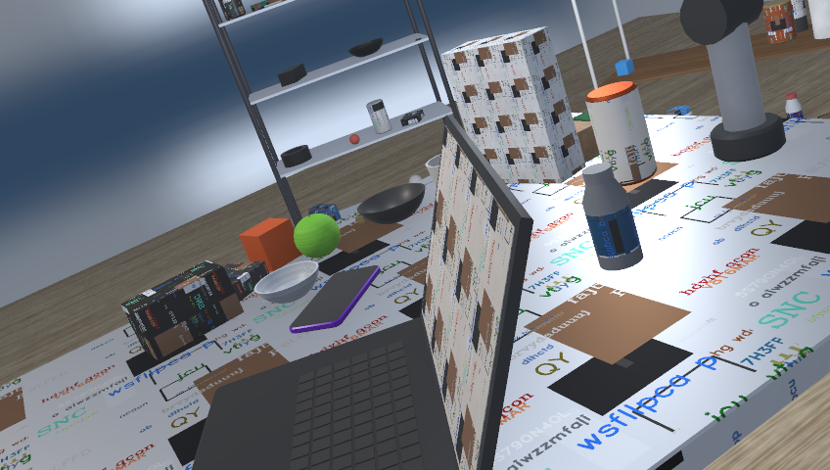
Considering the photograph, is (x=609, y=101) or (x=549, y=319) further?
(x=609, y=101)

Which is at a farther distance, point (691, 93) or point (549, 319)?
point (691, 93)

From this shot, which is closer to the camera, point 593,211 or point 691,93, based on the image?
point 593,211

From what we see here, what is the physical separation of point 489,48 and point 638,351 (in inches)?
22.41

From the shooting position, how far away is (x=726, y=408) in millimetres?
579

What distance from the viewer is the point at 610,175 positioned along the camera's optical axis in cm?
81.3

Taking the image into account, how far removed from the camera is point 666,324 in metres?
0.71

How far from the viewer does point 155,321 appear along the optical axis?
1.02 metres

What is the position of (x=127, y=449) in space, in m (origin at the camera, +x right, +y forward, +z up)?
(-0.293, 0.830, -0.219)

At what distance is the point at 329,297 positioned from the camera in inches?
39.89

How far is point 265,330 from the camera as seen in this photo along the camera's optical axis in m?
1.00

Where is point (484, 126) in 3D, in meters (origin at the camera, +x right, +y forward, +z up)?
(0.102, 1.204, 0.160)

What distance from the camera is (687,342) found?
67.3 cm

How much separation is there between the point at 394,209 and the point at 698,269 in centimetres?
51.3

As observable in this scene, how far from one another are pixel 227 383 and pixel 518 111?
1.781 ft

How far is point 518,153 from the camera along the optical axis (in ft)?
3.86

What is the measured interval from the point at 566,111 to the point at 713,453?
0.66 meters
